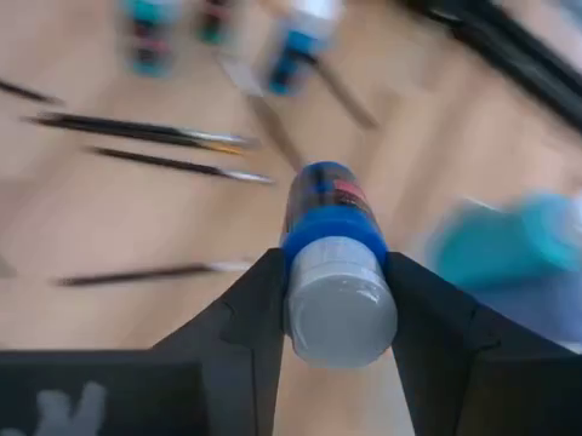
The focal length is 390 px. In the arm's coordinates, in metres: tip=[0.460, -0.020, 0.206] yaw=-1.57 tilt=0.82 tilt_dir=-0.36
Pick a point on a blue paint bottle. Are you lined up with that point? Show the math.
Blue paint bottle: at (332, 224)
Where the gripper would land, going straight down: (342, 286)
Offset right in the picture: about -0.008 m
Offset up in the picture: about 0.013 m
Picture right, in the arm's axes = (cos(yaw), sin(yaw)) = (cos(-1.57), sin(-1.57)) = (0.001, -1.000)
Picture up, in the arm's axes = (-sin(yaw), cos(yaw)) = (1.000, 0.001)
Move = offset right * picture right + offset up * picture up = -0.008 * (0.001, -1.000) + 0.013 * (1.000, 0.001) = (0.013, 0.008) m
Target = tip + move = (0.460, -0.020) + (0.013, 0.008) = (0.473, -0.012) m
Length of the move = sqrt(0.013^2 + 0.008^2) = 0.015 m
Lined up (within 0.02 m)? 0.015 < 0.02, so yes
